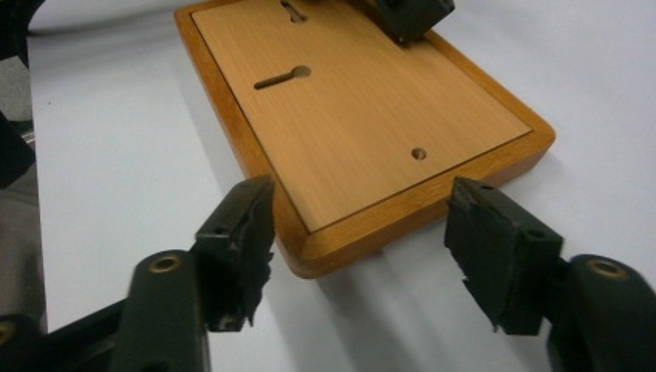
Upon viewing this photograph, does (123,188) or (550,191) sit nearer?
(550,191)

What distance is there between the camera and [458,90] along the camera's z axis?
0.15 m

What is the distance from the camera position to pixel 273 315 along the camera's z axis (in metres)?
0.13

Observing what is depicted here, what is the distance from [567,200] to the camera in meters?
0.14

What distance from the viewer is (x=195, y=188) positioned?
169mm

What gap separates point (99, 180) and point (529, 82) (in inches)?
9.27

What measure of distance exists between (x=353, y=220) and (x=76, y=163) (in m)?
0.17

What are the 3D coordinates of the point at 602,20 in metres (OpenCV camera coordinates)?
(0.162, -0.097, 0.197)

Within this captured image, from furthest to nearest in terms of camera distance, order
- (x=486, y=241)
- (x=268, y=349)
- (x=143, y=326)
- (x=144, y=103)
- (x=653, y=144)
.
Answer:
1. (x=144, y=103)
2. (x=653, y=144)
3. (x=268, y=349)
4. (x=486, y=241)
5. (x=143, y=326)

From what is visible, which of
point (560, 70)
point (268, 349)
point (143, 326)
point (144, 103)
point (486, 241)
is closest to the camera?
point (143, 326)

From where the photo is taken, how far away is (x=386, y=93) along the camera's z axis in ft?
0.51

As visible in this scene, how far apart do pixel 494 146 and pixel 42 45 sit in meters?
0.32

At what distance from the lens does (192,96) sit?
20.4 cm

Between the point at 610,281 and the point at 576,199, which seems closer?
the point at 610,281

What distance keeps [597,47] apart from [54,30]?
1.237 ft

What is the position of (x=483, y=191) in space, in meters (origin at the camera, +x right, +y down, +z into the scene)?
(0.040, 0.001, 0.085)

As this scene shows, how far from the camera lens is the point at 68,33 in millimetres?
259

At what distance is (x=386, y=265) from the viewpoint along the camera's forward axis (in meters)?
0.14

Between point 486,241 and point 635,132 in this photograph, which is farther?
point 635,132

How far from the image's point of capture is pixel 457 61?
0.16m

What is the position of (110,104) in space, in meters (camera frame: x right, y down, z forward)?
(-0.136, -0.051, 0.210)

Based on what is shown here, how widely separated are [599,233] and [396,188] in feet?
0.28

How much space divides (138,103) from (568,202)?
0.775 ft
